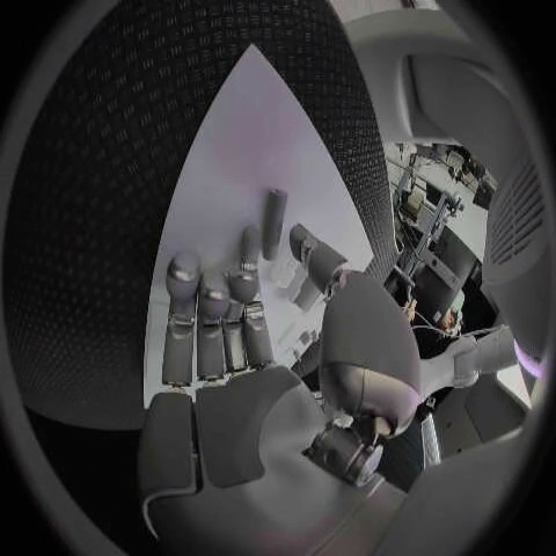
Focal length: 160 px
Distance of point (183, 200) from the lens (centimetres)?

Point (183, 200) sits about 8.8 cm away.

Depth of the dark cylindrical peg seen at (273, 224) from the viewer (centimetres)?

Estimated at 12.3 cm.

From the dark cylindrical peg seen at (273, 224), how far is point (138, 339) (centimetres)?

Looks like 16.6 cm.

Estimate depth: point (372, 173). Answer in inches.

Somewhere near 6.9 in.

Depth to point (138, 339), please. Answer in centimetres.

Roughly 11.9 cm.

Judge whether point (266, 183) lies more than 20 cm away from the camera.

No

